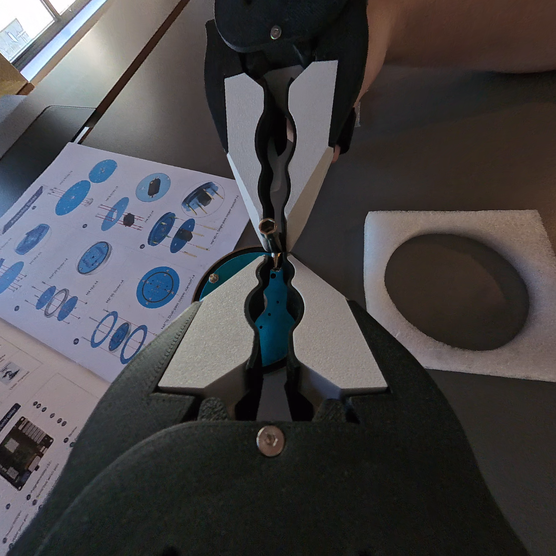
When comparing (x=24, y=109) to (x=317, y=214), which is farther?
(x=24, y=109)

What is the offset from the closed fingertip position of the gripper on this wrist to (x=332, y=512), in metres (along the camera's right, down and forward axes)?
(0.010, 0.055, -0.112)

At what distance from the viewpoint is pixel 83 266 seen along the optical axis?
0.226 meters

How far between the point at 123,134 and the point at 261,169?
0.892 feet

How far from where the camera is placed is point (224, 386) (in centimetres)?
6.6

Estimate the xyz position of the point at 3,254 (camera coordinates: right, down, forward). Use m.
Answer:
(-0.290, -0.025, 0.247)

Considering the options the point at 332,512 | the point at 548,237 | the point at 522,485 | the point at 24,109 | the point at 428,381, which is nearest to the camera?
the point at 332,512

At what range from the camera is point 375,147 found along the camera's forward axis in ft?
0.749

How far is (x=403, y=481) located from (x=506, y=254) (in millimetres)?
196

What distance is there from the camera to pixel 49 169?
292 mm

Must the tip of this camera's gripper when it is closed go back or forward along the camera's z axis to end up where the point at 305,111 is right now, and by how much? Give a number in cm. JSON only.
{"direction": "back", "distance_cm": 2.6}

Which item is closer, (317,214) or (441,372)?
(441,372)

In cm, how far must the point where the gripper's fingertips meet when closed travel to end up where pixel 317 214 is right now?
8.0

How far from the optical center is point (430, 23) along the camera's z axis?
0.590 ft

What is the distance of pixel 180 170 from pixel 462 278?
28.4 cm

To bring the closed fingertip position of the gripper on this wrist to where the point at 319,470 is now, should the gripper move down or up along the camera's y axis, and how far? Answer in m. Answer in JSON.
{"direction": "down", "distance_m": 0.052}

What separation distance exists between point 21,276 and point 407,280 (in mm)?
356

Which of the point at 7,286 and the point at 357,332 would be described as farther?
the point at 7,286

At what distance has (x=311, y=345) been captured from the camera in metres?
0.076

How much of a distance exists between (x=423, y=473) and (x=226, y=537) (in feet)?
0.124

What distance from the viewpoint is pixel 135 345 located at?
0.187m

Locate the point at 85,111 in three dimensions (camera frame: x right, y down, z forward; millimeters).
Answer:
(-272, -236, 331)

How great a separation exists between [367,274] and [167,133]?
28.9cm

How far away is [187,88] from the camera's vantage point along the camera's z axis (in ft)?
1.030

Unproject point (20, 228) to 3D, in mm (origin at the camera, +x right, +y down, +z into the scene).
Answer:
(-286, -56, 259)

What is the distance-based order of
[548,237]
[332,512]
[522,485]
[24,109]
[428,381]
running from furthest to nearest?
[24,109] > [548,237] > [522,485] > [428,381] > [332,512]

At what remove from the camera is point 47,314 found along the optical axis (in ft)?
0.688
